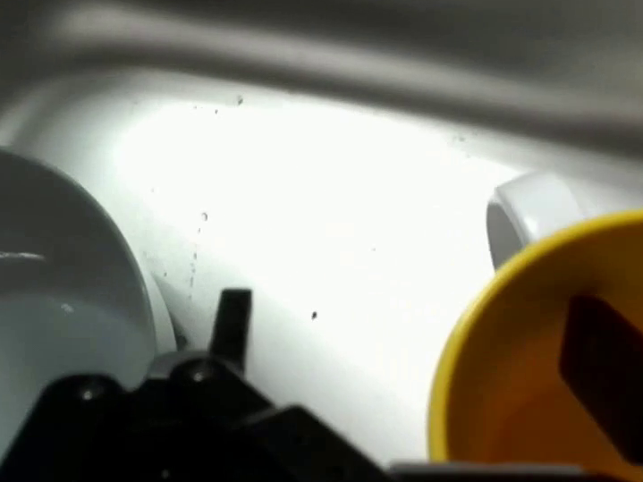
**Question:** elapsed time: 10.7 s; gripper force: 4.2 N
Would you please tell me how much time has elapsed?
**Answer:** The elapsed time is 10.7 s.

**Question:** Tell me how far it is between the point at (539, 63) and the point near (537, 304). Give it in inches. Roughly is fine.
**Answer:** 6

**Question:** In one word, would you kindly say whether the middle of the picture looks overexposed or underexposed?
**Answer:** Overexposed

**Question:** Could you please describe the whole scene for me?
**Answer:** The photo looks down into a white, basin-like area with a raised rim along the top. A pale, rounded vessel sits at the left, and a yellow-rimmed round container with an orange-toned inside sits at the lower right, with a white curved piece beside it. Dark gripper parts are visible along the bottom and at the right edge.

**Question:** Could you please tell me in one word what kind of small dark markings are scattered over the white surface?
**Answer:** Specks

